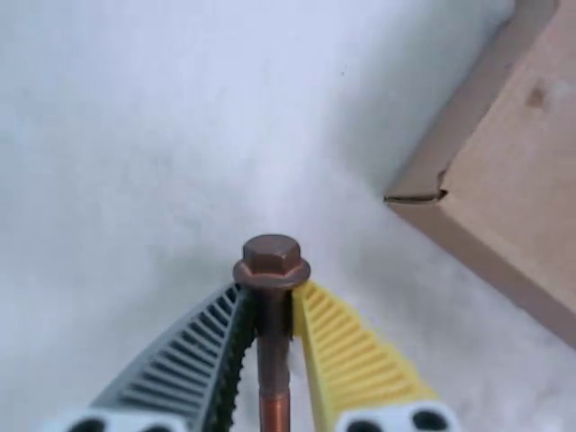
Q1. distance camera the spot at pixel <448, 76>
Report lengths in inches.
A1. Depth: 5.8 in.

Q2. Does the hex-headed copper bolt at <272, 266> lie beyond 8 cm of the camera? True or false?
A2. True.

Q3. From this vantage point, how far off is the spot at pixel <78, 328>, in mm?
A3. 131 mm, roughly.

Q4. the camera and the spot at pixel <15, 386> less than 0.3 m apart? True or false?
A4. True.

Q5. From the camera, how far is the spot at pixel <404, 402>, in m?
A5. That's 0.081 m.

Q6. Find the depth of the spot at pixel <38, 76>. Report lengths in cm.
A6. It's 12.3 cm away.

